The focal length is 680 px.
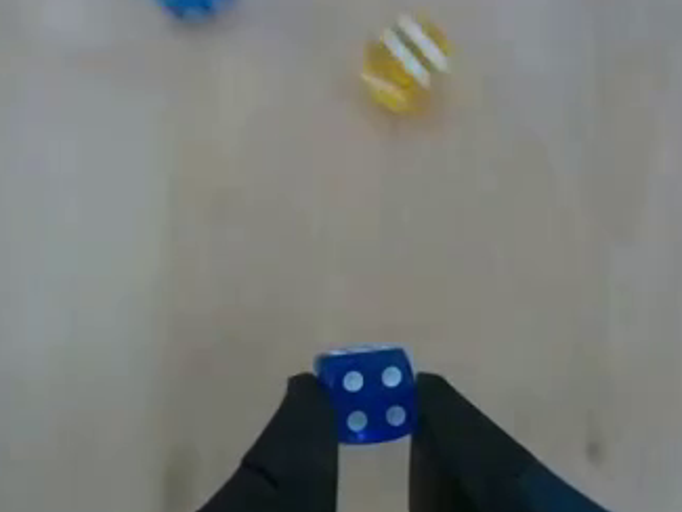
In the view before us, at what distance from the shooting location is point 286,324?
14.6 cm

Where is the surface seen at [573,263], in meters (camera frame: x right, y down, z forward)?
(0.052, 0.002, 0.157)

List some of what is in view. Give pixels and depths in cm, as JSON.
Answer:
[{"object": "small blue die", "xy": [364, 399], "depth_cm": 9.7}]

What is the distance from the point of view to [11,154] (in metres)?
0.141

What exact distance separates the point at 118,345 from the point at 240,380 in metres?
0.027

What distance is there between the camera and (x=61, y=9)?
0.482 ft

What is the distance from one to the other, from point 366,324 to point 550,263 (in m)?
0.044

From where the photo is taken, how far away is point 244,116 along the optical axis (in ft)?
0.492

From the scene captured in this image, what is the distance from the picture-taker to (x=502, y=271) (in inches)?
6.08

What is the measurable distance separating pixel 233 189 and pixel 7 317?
0.181 ft

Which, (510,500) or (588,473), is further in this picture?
(588,473)

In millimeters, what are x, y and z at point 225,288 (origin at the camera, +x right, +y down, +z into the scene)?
(-25, 7, 145)

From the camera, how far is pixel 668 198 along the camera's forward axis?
163 mm

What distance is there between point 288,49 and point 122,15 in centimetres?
3.7

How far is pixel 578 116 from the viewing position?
0.532 ft

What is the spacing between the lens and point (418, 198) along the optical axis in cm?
15.4

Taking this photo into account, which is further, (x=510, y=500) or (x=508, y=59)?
(x=508, y=59)
